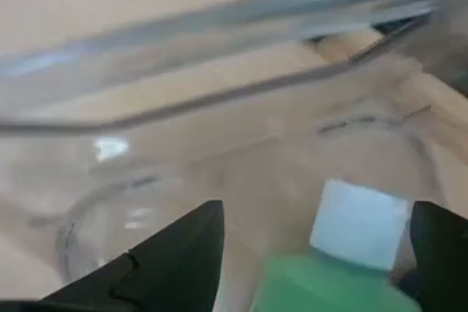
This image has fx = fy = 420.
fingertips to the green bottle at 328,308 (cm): 2.6
